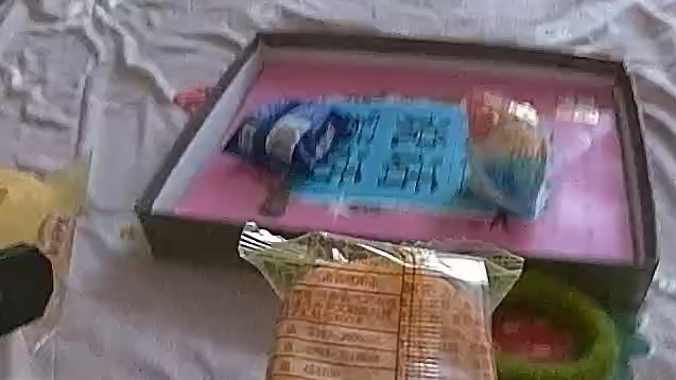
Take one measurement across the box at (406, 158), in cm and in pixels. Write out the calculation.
Actual span ≈ 31.8 cm
Endpoints: (183, 132), (650, 188)
Apparent span = √((650 - 183)² + (188 - 132)²) = 470 px
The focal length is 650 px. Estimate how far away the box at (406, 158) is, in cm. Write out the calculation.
Distance = focal length · actual span / apparent span = 650 · 31.8 / 470 = 44.0 cm
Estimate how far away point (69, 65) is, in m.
0.565
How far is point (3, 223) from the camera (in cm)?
15.2
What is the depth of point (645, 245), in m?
0.354
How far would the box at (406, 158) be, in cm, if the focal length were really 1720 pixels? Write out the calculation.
Distance = focal length · actual span / apparent span = 1720 · 31.8 / 470 = 116.4 cm
